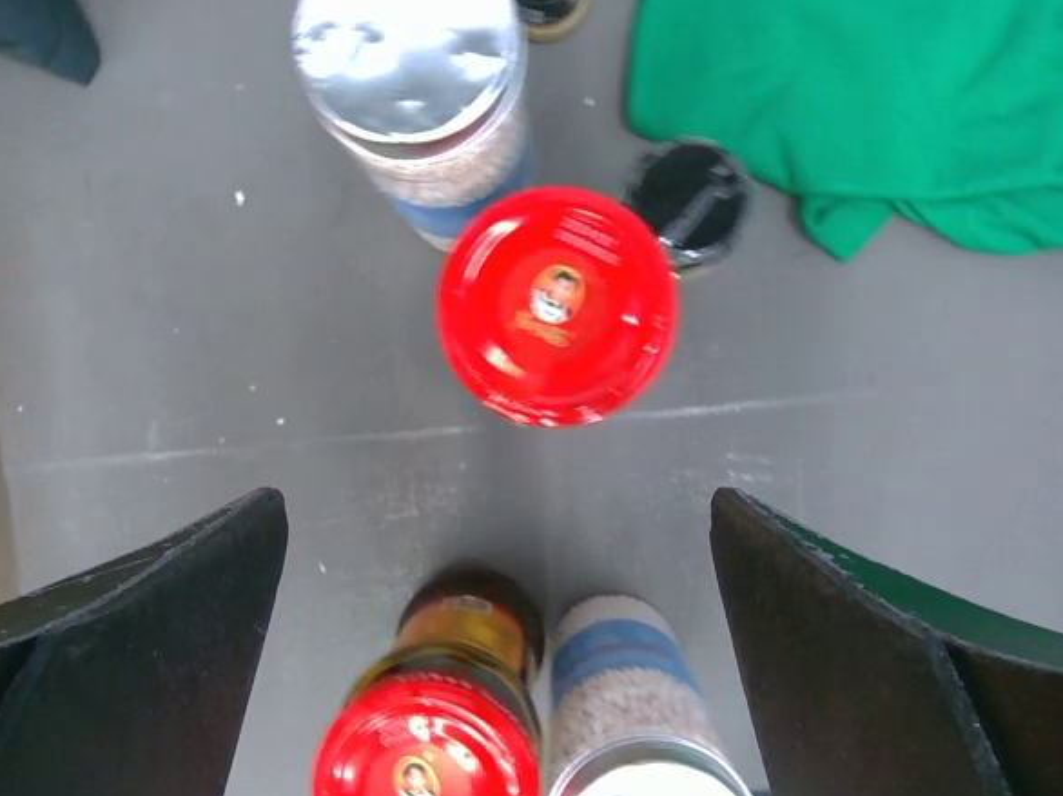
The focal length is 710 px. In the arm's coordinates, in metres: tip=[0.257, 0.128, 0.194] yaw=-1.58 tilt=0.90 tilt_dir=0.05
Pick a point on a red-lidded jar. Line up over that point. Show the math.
Red-lidded jar: pixel (557, 292)
Where the gripper would land: (531, 460)
Offset right in the image ~ 0.013 m
Offset up in the image ~ 0.052 m
Image right, in the arm's axes = (cos(yaw), sin(yaw)) = (cos(-1.58), sin(-1.58)) = (-0.009, -1.000)
Image up, in the arm's axes = (-sin(yaw), cos(yaw)) = (1.000, -0.009)
Move = offset right * image right + offset up * image up = 0.013 * (-0.009, -1.000) + 0.052 * (1.000, -0.009) = (0.052, -0.013) m
Target = tip + move = (0.257, 0.128) + (0.052, -0.013) = (0.309, 0.115) m
Length of the move = sqrt(0.052**2 + (-0.013)**2) = 0.054 m
Lined up before the move (within 0.02 m)? 0.054 >= 0.02, so no
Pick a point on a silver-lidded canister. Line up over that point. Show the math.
Silver-lidded canister: pixel (409, 51)
Where the gripper would land: (531, 460)
Offset right in the image ~ -0.025 m
Offset up in the image ~ 0.110 m
Image right, in the arm's axes = (cos(yaw), sin(yaw)) = (cos(-1.58), sin(-1.58)) = (-0.009, -1.000)
Image up, in the arm's axes = (-sin(yaw), cos(yaw)) = (1.000, -0.009)
Move = offset right * image right + offset up * image up = -0.025 * (-0.009, -1.000) + 0.110 * (1.000, -0.009) = (0.110, 0.024) m
Target = tip + move = (0.257, 0.128) + (0.110, 0.024) = (0.367, 0.152) m
Length of the move = sqrt(0.110**2 + 0.024**2) = 0.113 m
Lined up before the move (within 0.02 m)? 0.113 >= 0.02, so no
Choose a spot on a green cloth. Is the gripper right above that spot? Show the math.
Green cloth: pixel (924, 93)
Where the gripper would land: (531, 460)
Offset right in the image ~ 0.166 m
Offset up in the image ~ 0.158 m
Image right, in the arm's axes = (cos(yaw), sin(yaw)) = (cos(-1.58), sin(-1.58)) = (-0.009, -1.000)
Image up, in the arm's axes = (-sin(yaw), cos(yaw)) = (1.000, -0.009)
Move = offset right * image right + offset up * image up = 0.166 * (-0.009, -1.000) + 0.158 * (1.000, -0.009) = (0.157, -0.167) m
Target = tip + move = (0.257, 0.128) + (0.157, -0.167) = (0.414, -0.039) m
Length of the move = sqrt(0.157**2 + (-0.167)**2) = 0.229 m
Lined up (within 0.02 m)? 0.229 >= 0.02, so no
